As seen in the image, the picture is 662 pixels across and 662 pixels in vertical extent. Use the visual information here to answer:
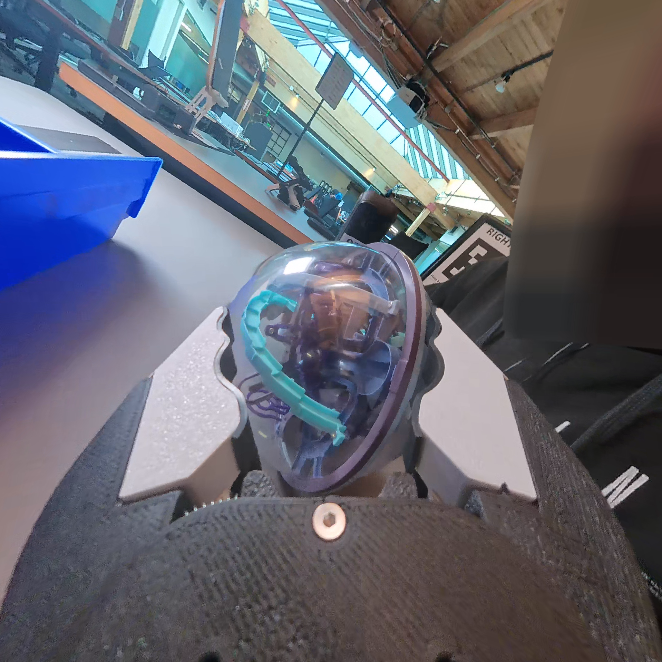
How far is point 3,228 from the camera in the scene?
146mm

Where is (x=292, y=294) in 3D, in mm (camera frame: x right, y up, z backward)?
(-21, 19, -149)

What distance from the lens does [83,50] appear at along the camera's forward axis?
8.236 feet

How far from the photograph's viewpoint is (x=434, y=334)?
4.43 inches

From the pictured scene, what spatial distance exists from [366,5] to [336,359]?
5853 millimetres

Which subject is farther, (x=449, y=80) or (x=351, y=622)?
(x=449, y=80)

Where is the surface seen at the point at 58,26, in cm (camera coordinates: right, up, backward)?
(-207.0, 231.3, -211.5)

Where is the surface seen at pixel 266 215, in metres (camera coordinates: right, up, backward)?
(-0.169, 0.303, -0.730)

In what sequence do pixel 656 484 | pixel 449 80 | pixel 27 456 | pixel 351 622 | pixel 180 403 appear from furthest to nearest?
1. pixel 449 80
2. pixel 656 484
3. pixel 27 456
4. pixel 180 403
5. pixel 351 622

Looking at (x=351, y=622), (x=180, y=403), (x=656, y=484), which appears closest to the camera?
(x=351, y=622)

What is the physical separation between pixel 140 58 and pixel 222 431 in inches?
302.07

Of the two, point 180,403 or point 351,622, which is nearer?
point 351,622

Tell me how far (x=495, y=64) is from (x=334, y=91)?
8.451ft

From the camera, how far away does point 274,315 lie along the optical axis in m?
0.148

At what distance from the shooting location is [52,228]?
0.610ft

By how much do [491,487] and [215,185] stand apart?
31.50 inches

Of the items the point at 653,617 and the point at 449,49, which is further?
the point at 449,49

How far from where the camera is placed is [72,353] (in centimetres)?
17.8

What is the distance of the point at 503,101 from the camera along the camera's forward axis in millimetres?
4029

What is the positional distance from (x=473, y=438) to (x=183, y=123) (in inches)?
43.93

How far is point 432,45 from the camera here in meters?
3.908

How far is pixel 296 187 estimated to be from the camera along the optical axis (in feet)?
3.712

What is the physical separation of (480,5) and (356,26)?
73.00 inches
